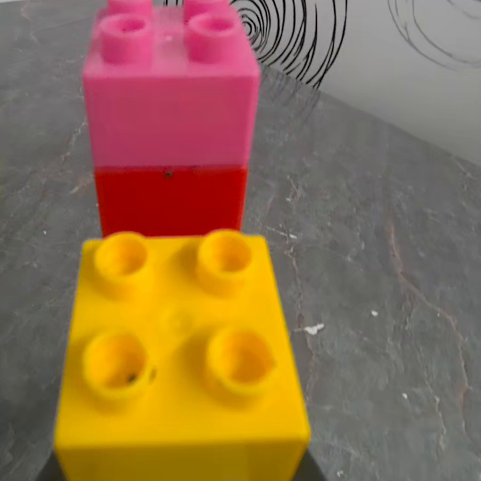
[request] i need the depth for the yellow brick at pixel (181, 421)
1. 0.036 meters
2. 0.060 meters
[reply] 2
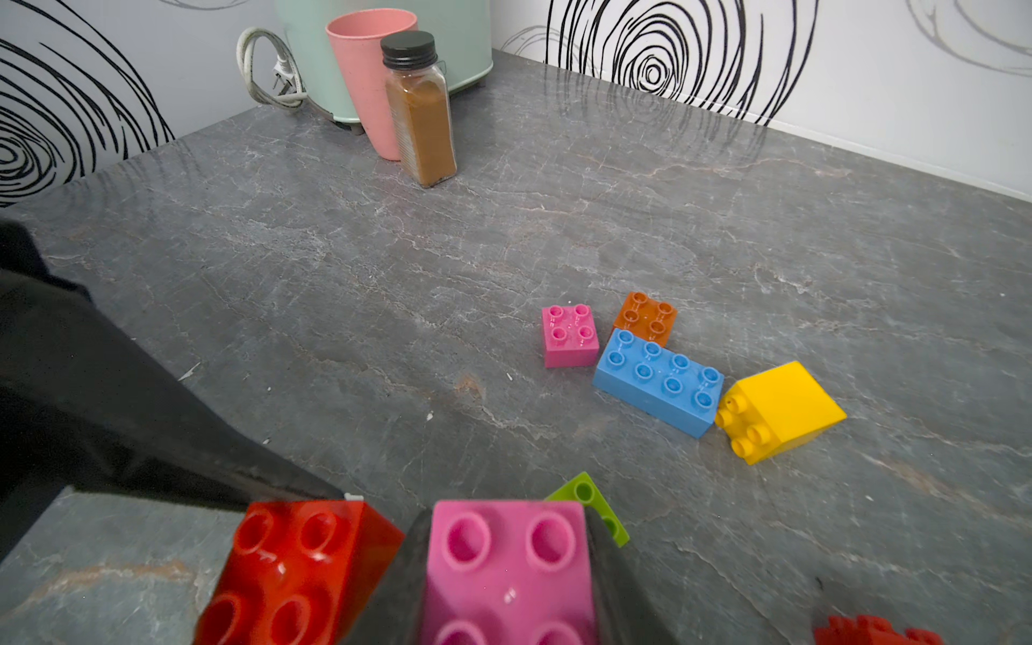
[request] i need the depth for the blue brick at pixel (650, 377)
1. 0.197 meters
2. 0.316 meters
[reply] 1
